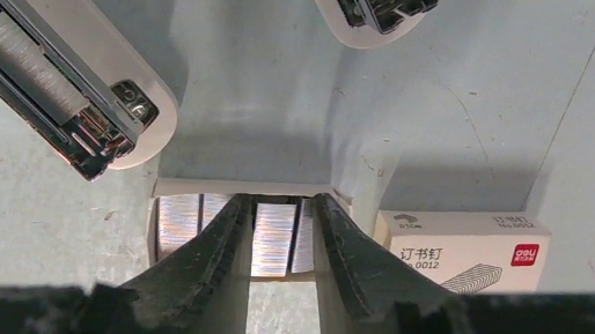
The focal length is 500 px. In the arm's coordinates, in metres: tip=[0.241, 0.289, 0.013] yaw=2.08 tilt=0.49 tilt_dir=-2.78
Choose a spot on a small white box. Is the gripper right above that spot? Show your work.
Small white box: at (478, 252)
Going straight down, the gripper lands at: (280, 202)
Offset right in the image ≈ 0.062 m
Offset up in the image ≈ -0.018 m
Image right, in the arm's axes = (cos(yaw), sin(yaw)) = (cos(2.08), sin(2.08)) = (-0.487, 0.873)
Image up, in the arm's axes = (-sin(yaw), cos(yaw)) = (-0.873, -0.487)
Move = offset right * image right + offset up * image up = 0.062 * (-0.487, 0.873) + (-0.018) * (-0.873, -0.487) = (-0.014, 0.063) m
New position = tip + move = (0.241, 0.289) + (-0.014, 0.063) = (0.227, 0.352) m
Distance to move = sqrt((-0.014)^2 + 0.063^2) = 0.065 m
Lined up (within 0.02 m)? 0.065 >= 0.02, so no
